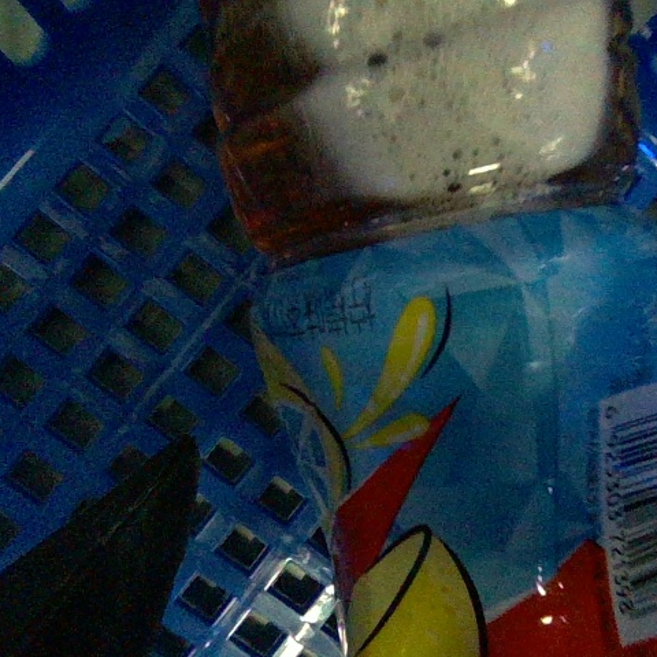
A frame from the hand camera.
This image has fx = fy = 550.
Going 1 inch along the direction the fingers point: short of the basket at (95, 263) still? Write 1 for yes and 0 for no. 1
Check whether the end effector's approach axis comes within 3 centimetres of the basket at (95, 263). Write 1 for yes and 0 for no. 0
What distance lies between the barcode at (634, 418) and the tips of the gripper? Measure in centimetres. 4.0
